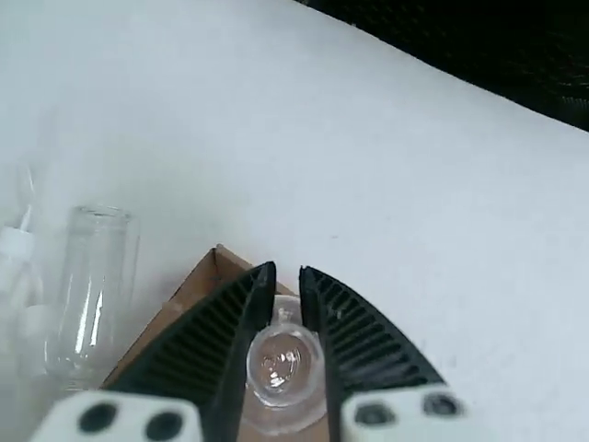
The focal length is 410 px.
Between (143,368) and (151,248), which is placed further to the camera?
(151,248)

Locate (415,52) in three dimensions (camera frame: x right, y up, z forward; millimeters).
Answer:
(113, 168, 415)

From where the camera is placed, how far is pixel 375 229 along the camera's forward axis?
1.035 feet

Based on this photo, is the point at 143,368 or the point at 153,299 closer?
the point at 143,368

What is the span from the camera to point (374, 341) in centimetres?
9.8

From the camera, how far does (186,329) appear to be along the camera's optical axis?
0.100 metres

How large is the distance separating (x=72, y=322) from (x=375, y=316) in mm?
223

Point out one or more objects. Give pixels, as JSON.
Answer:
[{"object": "clear bottle", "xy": [278, 366]}]

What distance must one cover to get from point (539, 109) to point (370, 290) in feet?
0.851

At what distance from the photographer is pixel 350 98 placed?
0.380m

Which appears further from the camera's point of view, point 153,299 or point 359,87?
point 359,87

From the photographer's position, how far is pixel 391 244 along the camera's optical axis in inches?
12.24

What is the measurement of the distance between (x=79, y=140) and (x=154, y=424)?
1.026 ft

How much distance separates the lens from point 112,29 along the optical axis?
1.267 feet

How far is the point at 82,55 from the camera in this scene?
0.369 m

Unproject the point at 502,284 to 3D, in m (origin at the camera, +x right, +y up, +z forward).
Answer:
(0.149, -0.047, 0.311)

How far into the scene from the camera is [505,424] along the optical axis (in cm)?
26.1

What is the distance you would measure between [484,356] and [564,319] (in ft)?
0.246
